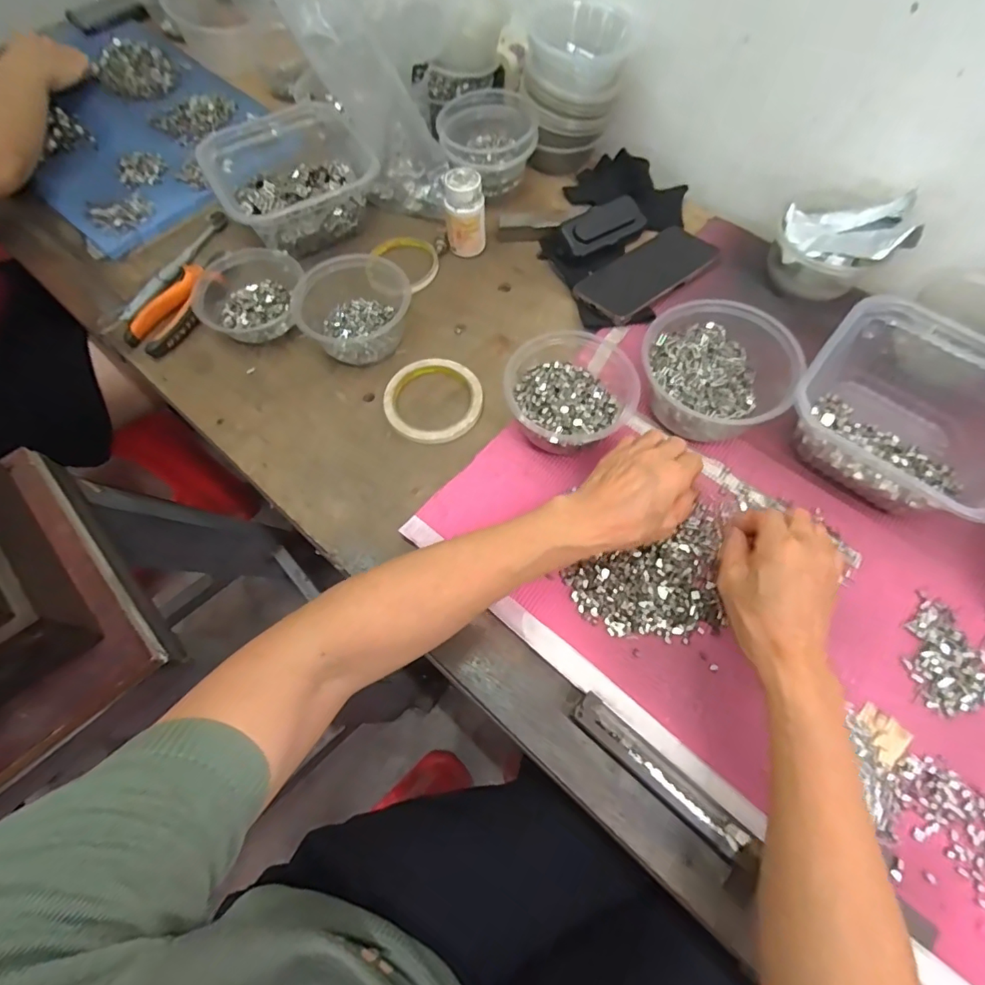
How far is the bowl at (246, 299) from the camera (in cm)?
57.1
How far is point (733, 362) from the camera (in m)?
0.455
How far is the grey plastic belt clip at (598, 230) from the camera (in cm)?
60.5
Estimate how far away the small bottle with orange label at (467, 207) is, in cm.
59.0
